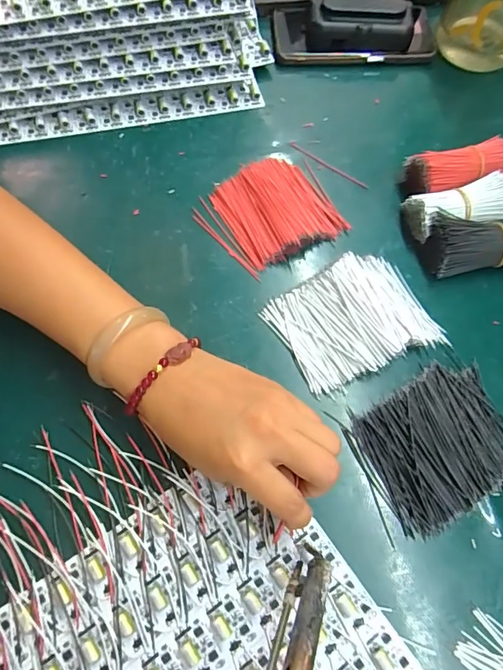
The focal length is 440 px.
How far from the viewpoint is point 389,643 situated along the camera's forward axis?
26.3cm

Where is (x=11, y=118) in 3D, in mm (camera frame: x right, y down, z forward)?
(-214, -192, 397)

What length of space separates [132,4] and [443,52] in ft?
1.015

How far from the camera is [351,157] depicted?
411 mm

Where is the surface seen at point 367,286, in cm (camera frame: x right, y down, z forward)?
(9.0, -3.8, 34.6)

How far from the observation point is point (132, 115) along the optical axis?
1.372 feet

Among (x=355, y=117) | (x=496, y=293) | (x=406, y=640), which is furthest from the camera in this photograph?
(x=355, y=117)

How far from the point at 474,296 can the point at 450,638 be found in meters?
0.244

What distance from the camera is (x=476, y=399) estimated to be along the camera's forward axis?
0.321 meters

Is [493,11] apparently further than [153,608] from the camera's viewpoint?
Yes

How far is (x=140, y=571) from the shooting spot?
27.0 centimetres

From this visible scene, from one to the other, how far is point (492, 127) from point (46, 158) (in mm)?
416

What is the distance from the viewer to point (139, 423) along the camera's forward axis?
0.998 ft

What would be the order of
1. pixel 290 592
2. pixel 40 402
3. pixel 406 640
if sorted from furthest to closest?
1. pixel 40 402
2. pixel 406 640
3. pixel 290 592

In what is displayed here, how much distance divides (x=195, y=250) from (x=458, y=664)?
0.337m

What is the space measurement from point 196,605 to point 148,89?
16.68 inches

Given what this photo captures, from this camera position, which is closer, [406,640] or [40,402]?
[406,640]

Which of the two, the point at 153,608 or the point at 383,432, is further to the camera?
the point at 383,432

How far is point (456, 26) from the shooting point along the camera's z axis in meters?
0.453

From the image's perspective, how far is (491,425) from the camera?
1.035 ft

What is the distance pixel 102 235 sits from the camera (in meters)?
0.366

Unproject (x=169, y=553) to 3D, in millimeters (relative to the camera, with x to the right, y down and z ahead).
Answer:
(-52, 139, 275)

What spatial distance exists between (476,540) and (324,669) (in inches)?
5.03
